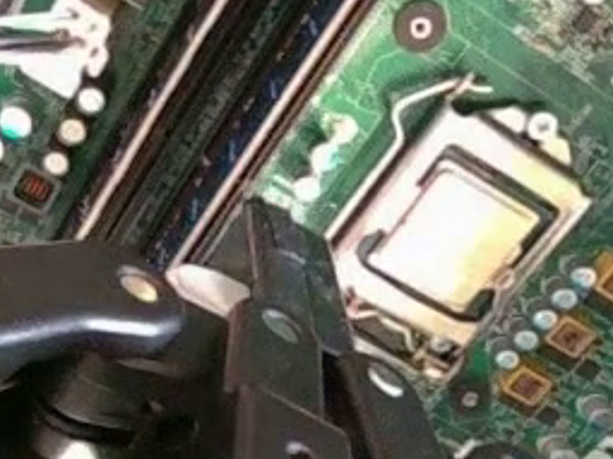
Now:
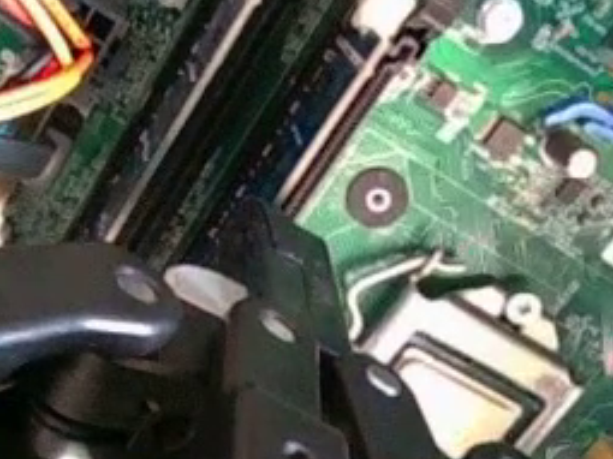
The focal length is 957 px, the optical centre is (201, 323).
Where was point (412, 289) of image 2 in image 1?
[447, 107]
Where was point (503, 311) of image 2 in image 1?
[525, 128]
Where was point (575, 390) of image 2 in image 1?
[585, 202]
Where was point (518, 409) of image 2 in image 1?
[534, 218]
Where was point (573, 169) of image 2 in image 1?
out of view
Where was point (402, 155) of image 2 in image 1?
out of view
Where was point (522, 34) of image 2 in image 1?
out of view
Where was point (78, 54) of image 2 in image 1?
out of view
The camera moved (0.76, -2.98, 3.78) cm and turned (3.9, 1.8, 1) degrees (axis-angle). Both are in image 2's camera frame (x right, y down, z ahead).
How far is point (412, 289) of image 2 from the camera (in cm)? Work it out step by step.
In image 1: (447, 107)
Lens distortion: small
With the camera's turn undone = (447, 107) rotated by (-3.9, -1.8, -1) degrees = (409, 172)
Shift in y = 172 - 289 = -117 px
Pixels from centre = 172 - 323 = -151 px
Depth = (focal length * move down - pixels from centre * move ahead) / shift = (957 * (-2.98) - (-151) * 3.78) / (-117) = (-2851.86 - (-570.78)) / (-117) = -2281.08 / (-117) = 19.5 cm
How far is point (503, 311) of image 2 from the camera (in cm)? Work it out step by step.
In image 1: (525, 128)
Lens distortion: small
With the camera's turn undone = (525, 128) rotated by (-3.9, -1.8, -1) degrees = (486, 191)
Shift in y = 191 - 311 = -120 px
Pixels from centre = 191 - 323 = -132 px
Depth = (focal length * move down - pixels from centre * move ahead) / shift = (957 * (-2.98) - (-132) * 3.78) / (-120) = (-2851.86 - (-498.96)) / (-120) = -2352.9 / (-120) = 19.6 cm
